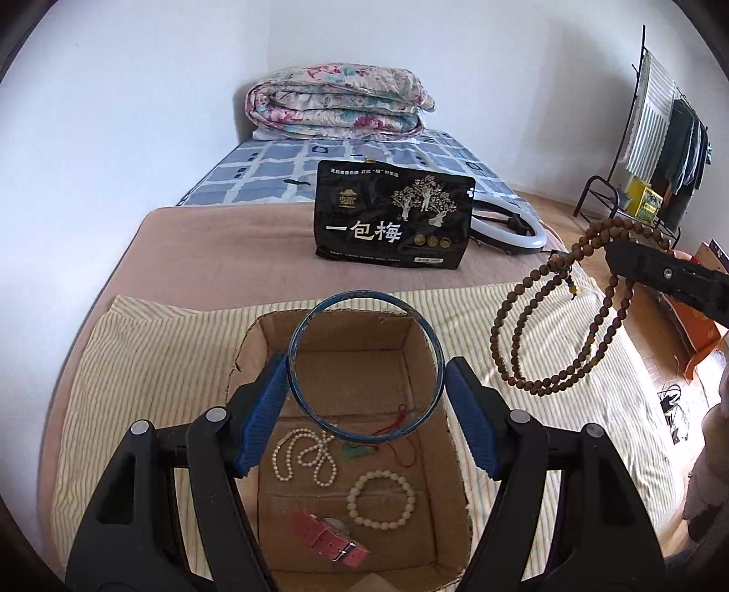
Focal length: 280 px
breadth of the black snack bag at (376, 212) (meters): 0.15
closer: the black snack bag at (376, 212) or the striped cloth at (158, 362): striped cloth
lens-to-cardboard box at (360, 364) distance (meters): 0.30
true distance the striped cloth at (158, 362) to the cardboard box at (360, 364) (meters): 0.25
